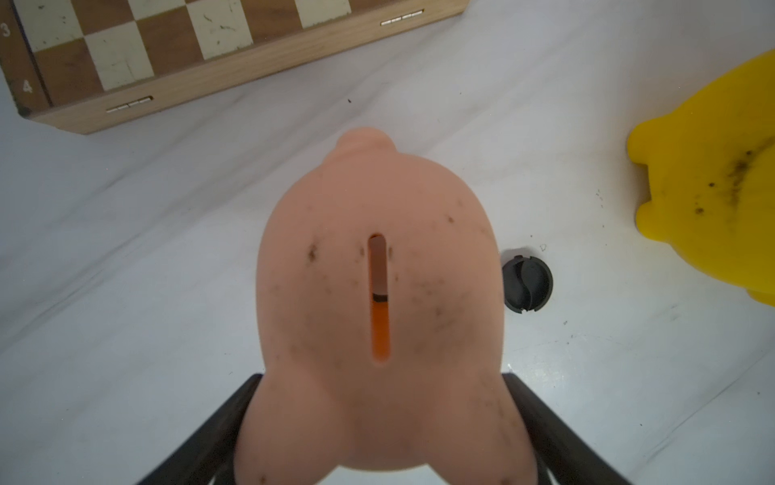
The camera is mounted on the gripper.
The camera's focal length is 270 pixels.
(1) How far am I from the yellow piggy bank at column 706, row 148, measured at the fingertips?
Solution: 18.0 cm.
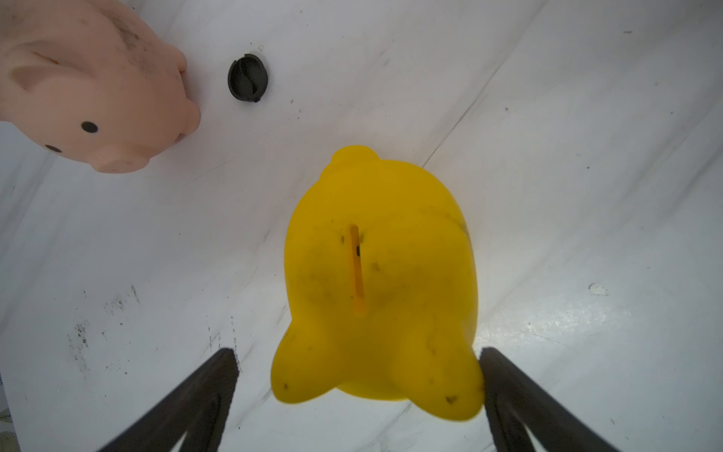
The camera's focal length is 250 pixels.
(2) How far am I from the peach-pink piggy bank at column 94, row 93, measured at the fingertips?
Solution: 21.0 cm.
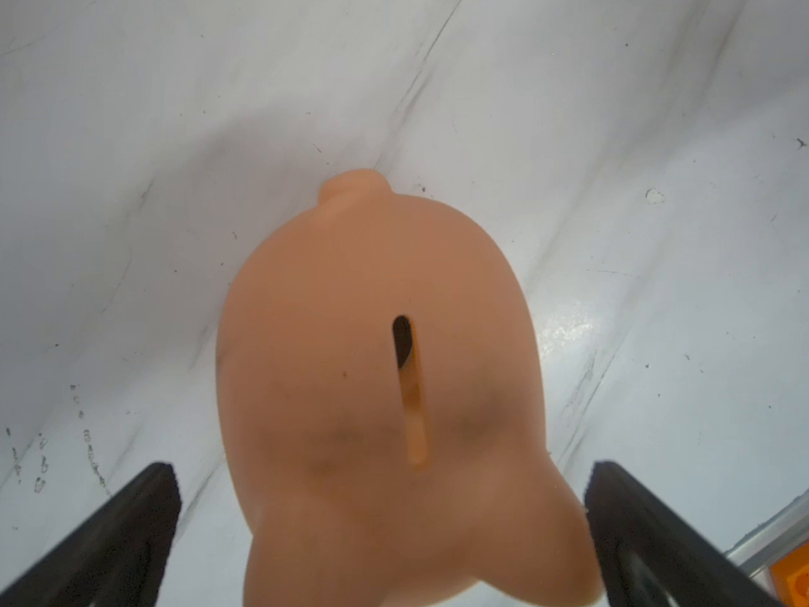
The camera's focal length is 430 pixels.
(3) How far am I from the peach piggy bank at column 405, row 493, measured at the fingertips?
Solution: 0.5 cm.
